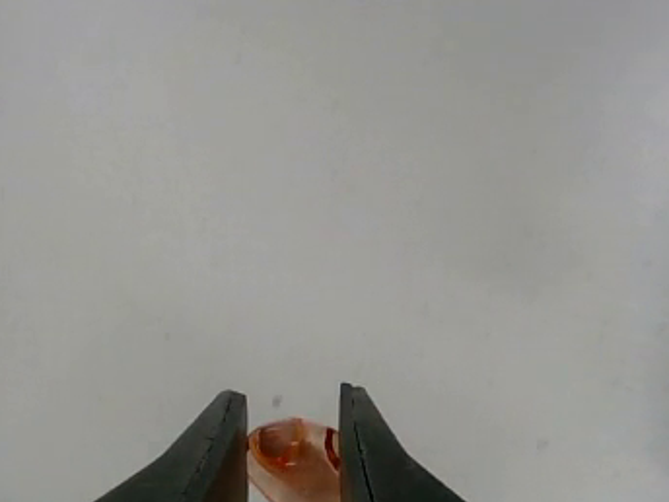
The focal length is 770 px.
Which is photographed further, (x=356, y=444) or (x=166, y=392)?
(x=166, y=392)

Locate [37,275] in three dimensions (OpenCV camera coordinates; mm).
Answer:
(-165, 14, 425)

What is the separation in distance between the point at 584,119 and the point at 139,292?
234 mm

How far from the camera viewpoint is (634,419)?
323 millimetres

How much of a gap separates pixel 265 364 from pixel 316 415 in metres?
0.036

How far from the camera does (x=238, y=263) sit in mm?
385

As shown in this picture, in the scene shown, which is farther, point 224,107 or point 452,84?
point 224,107

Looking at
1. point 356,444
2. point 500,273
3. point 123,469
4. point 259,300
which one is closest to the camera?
point 356,444

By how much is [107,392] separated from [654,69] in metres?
0.308

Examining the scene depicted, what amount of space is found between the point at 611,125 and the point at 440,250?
0.089 meters

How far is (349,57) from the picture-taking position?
1.206 ft

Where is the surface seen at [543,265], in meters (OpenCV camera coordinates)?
(0.091, 0.007, 0.337)

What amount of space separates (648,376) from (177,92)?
262 millimetres

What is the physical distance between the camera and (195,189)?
39.3 centimetres

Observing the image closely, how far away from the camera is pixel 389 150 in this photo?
14.19 inches

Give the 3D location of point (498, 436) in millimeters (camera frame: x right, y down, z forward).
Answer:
(74, 84, 341)

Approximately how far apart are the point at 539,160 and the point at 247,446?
241 mm

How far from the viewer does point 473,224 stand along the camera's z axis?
34.7 cm

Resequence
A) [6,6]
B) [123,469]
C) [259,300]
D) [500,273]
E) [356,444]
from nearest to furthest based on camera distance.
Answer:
[356,444] → [500,273] → [259,300] → [123,469] → [6,6]

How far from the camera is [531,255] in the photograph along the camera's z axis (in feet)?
1.111

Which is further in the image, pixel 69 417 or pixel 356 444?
pixel 69 417

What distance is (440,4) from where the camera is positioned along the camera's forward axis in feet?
1.160

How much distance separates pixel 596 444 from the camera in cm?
32.8
